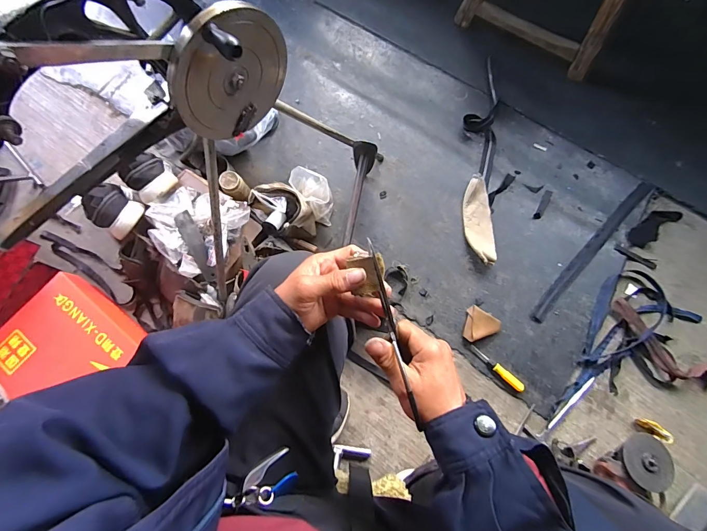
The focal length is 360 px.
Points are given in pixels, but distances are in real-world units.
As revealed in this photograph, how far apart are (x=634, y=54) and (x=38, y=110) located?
1600 mm

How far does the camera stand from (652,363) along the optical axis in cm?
71.9

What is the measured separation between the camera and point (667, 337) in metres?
0.721

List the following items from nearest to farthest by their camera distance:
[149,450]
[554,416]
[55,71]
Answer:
1. [149,450]
2. [554,416]
3. [55,71]

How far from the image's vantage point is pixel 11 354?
63.7 cm

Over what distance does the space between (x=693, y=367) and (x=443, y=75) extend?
82.9 cm

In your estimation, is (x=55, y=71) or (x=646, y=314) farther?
(x=55, y=71)

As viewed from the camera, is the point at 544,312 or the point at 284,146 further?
the point at 284,146

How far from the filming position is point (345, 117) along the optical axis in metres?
0.904

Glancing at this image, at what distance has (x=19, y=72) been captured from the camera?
296 millimetres

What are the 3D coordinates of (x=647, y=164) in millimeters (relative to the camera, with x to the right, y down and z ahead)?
(687, -235, 848)

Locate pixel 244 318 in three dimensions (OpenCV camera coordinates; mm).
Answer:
(-109, 53, 362)

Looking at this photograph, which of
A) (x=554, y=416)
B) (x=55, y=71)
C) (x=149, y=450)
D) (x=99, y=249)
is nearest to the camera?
(x=149, y=450)

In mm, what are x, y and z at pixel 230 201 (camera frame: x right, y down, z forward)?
(-258, -135, 763)

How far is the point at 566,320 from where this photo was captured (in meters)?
0.761

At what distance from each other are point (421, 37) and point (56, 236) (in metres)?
0.989

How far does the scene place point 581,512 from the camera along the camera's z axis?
0.299 metres

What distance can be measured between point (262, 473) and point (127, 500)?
0.483 feet

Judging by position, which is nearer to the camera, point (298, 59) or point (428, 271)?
point (428, 271)

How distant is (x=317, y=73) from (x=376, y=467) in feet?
3.033

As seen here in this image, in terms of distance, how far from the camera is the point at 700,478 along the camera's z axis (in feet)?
2.069

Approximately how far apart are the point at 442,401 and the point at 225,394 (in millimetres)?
203

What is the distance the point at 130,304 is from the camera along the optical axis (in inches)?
30.29
